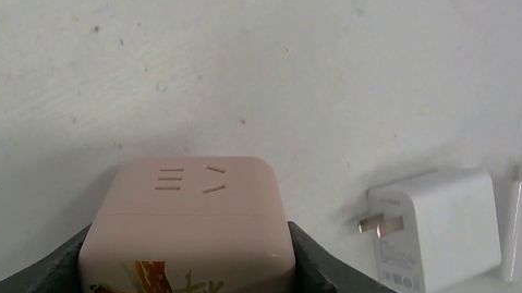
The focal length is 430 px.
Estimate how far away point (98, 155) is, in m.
0.172
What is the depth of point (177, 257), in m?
0.103
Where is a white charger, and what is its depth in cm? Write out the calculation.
Pixel: (433, 220)
Edges: (373, 249), (496, 214)
Apparent size = sqrt((496 - 373)^2 + (249 - 214)^2) = 128 px
True size ≈ 6.4 cm
Depth = focal length * true size / apparent size = 430 * 6.4 / 128 = 21.5 cm
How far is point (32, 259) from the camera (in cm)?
16.3
